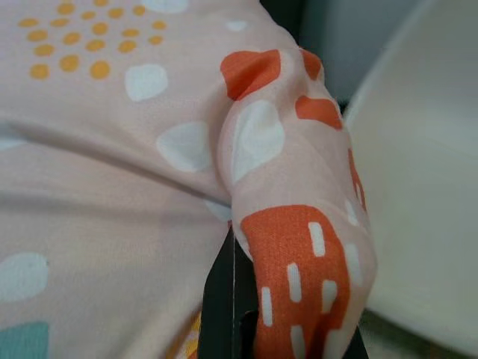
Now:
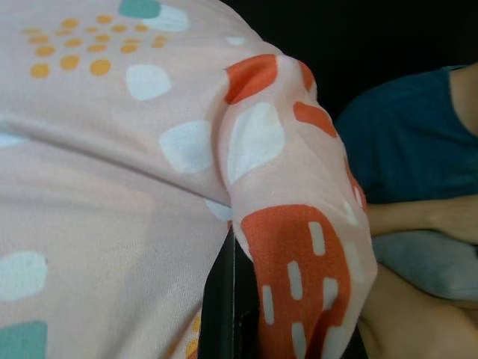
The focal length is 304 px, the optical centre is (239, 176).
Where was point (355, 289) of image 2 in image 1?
on the gripper
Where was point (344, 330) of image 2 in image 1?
on the gripper
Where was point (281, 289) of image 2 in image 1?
moved
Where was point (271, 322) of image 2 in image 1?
moved
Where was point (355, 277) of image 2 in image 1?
on the gripper
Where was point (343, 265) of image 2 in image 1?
on the gripper
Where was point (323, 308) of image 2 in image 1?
on the gripper
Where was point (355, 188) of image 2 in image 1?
on the gripper
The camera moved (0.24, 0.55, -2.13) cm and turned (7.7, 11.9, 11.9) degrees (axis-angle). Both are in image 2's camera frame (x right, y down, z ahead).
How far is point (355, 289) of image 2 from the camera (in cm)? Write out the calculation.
Match in image 1: it moves with the camera, so can't triangulate
Depth by eye ~ 6.2 cm
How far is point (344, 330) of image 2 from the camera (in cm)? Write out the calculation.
Match in image 1: it moves with the camera, so can't triangulate
Depth by eye ~ 6.0 cm
